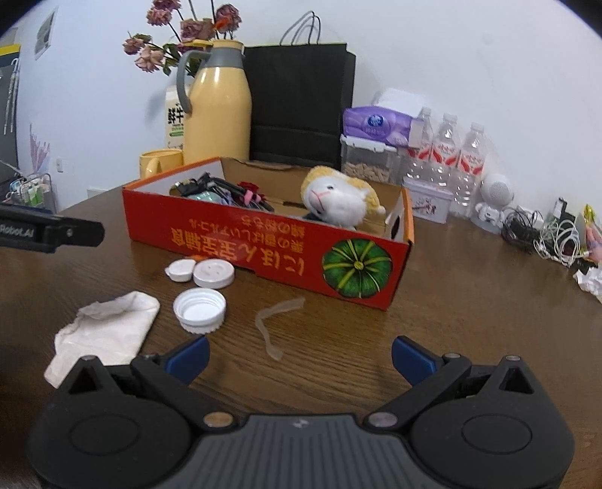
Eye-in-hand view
is pixel 372,265 nearer to camera compared to pixel 317,202
True or false? true
is pixel 199,377 nearer to camera compared to pixel 475,129
True or false? true
is pixel 92,181 nearer to camera compared to pixel 73,320
True or false? false
please estimate depth for pixel 267,365
No need to be exact. Tell me briefly. Relative to the camera, pixel 267,365 sits at a depth of 18 centimetres.
How far apart are pixel 267,365 and pixel 372,265 in real space, point to point? No need to be exact. Tell me briefly. The segment joining pixel 267,365 and pixel 372,265 has a length of 11 centimetres.
Judging from the image, how far is pixel 317,202 from pixel 475,129? No need to be exact. Tell me briefly. The 3D distance between pixel 317,202 and pixel 475,129 comes to 47 centimetres.
